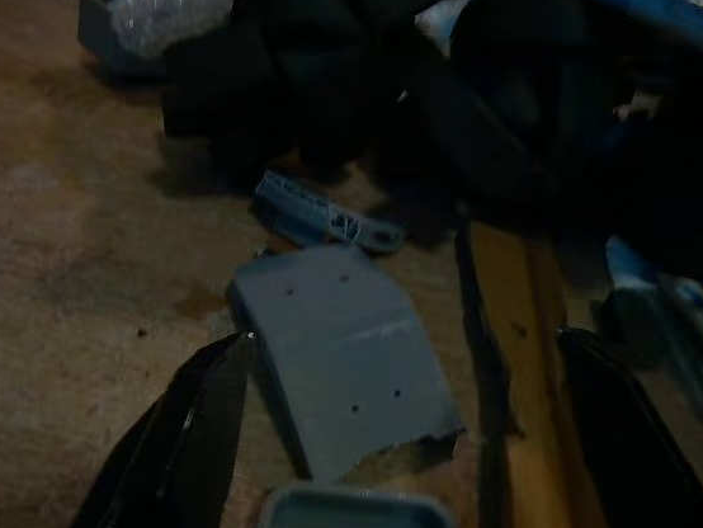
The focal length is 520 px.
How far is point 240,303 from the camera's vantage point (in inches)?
6.60

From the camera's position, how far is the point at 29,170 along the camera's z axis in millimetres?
213

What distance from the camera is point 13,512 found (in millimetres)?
119

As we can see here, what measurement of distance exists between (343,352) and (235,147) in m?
0.10

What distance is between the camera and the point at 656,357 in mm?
172

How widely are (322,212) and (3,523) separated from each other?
0.13 metres

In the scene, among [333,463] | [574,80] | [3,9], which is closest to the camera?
[333,463]

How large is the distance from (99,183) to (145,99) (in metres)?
0.07

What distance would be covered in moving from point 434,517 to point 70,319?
0.12m

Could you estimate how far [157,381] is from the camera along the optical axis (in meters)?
0.15

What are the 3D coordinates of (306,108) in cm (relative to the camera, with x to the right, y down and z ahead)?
(-1.6, -5.7, 19.3)

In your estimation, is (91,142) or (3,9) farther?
(3,9)

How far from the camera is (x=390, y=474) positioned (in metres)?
0.14

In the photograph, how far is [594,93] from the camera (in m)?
0.18

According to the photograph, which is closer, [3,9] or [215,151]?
[215,151]

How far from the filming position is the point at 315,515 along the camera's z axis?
122mm

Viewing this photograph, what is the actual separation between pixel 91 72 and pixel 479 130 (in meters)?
0.21

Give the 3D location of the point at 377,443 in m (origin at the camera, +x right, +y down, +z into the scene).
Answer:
(0.007, 0.047, 0.135)

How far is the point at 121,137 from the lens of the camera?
24.0 cm

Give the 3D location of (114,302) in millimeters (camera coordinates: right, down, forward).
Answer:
(-76, 13, 169)

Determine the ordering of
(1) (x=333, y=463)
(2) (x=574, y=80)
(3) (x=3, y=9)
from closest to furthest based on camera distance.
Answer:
(1) (x=333, y=463), (2) (x=574, y=80), (3) (x=3, y=9)

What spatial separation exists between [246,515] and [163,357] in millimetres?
56

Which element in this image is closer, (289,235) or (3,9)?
(289,235)
